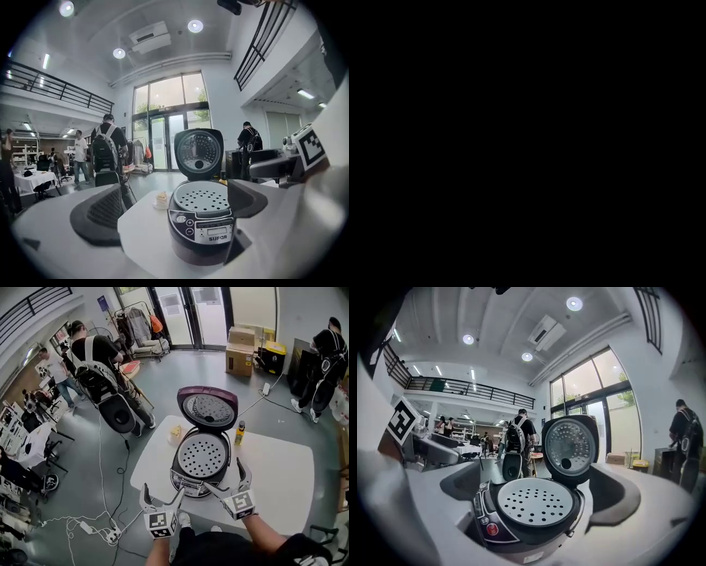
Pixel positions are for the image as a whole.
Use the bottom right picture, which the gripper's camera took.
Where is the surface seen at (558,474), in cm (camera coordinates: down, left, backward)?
(21.8, -11.3, -31.4)

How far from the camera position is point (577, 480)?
0.805 ft

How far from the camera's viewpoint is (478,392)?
3708 millimetres

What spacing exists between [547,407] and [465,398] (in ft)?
13.10

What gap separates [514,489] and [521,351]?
5.50m

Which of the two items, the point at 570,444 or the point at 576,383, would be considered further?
the point at 576,383

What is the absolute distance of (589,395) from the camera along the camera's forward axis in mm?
2550

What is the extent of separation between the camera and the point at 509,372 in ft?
14.91

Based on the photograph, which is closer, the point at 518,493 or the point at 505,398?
the point at 518,493

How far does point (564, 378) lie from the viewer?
12.294 feet

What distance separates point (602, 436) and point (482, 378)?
6.17 metres

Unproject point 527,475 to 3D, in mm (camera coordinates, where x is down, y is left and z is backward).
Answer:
(866, 65, -1267)

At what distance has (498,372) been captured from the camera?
4319 mm

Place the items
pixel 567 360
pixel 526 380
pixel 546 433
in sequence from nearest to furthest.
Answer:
pixel 546 433
pixel 567 360
pixel 526 380

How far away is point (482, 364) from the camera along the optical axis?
147.44 inches

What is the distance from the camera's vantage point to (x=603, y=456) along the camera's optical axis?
200.8 cm

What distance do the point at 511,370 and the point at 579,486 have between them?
624.8 centimetres

